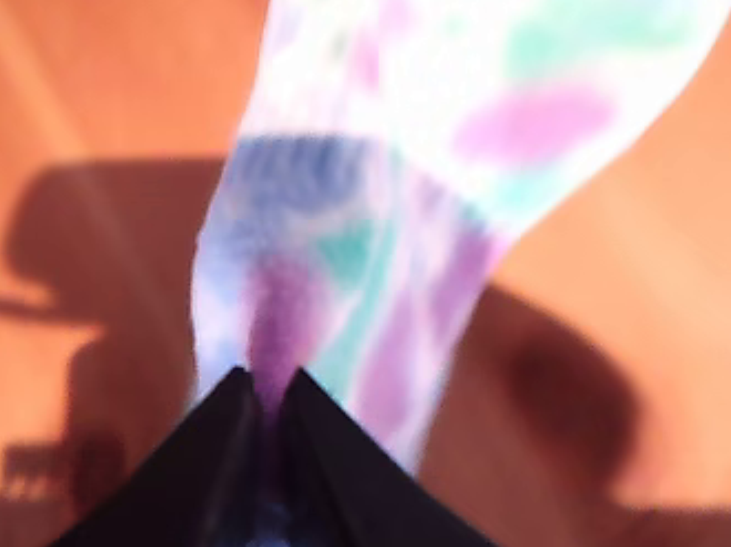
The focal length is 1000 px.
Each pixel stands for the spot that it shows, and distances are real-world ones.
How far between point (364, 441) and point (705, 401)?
0.389 feet

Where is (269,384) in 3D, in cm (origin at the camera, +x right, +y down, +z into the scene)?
(-1.2, 1.4, 12.8)

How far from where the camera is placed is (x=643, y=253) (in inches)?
8.36

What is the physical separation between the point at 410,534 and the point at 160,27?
6.14 inches

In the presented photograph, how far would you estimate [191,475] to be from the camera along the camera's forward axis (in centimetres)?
10.0

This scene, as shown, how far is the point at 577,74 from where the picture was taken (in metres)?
0.207

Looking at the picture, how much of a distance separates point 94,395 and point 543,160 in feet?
0.340

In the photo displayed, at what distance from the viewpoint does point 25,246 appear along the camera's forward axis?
209 millimetres

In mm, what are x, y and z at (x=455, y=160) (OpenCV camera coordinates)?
(18, -23, 203)

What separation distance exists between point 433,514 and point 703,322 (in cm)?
13.1

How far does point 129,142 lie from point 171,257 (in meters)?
0.027

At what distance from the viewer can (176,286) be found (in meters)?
0.208

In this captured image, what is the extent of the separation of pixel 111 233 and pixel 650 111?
11.5cm

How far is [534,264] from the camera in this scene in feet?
0.694

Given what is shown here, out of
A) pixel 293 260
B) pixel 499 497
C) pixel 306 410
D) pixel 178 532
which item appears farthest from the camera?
pixel 499 497

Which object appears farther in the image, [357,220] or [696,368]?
[696,368]

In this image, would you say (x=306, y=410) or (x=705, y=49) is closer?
(x=306, y=410)

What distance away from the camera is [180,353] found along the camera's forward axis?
20.6cm

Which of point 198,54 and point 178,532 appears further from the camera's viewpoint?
point 198,54

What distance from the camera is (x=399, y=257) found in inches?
7.25

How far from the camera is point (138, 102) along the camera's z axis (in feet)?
0.705

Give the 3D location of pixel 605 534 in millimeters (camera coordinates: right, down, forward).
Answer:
(45, 49, 204)

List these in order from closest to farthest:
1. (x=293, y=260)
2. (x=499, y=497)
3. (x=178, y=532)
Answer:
1. (x=178, y=532)
2. (x=293, y=260)
3. (x=499, y=497)
